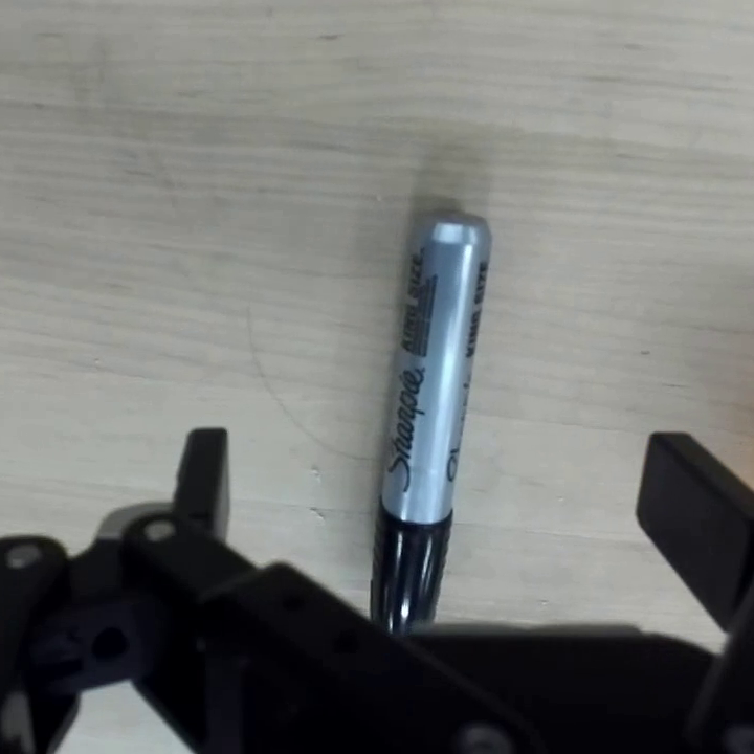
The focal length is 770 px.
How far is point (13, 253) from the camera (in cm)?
22.4
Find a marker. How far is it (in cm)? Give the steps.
Location: (449, 237)
Opposite edges: (388, 416), (463, 427)
Size in pixels = sqrt((463 - 388)^2 + (427 - 416)^2) = 76 px
Actual size ≈ 2.1 cm
Distance = focal length * actual size / size in pixels = 770 * 2.1 / 76 = 21.3 cm
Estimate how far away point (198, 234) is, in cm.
21.9
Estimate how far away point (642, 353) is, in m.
0.230
